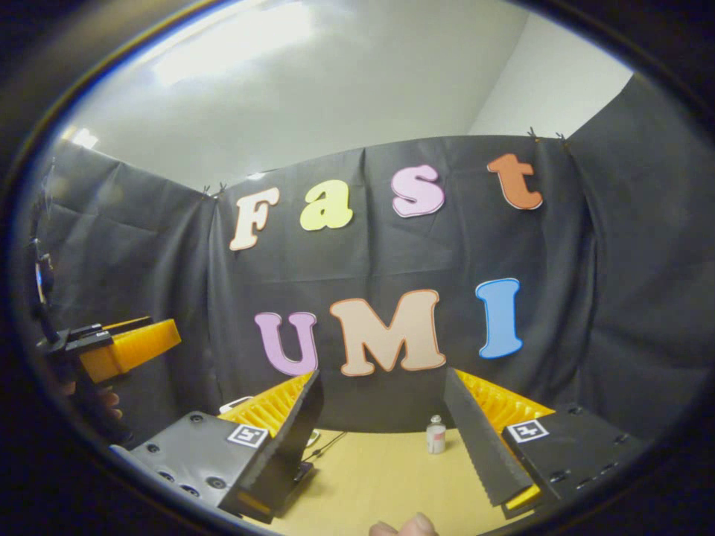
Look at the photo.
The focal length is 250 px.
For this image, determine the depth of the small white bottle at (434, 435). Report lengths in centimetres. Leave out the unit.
52.3

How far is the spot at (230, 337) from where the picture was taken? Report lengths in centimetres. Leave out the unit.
85.2

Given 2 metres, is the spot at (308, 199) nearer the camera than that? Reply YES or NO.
YES

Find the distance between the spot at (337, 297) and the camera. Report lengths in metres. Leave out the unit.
0.857

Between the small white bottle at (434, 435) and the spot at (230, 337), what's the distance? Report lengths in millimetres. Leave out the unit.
858

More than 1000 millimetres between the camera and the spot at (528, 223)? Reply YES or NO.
NO

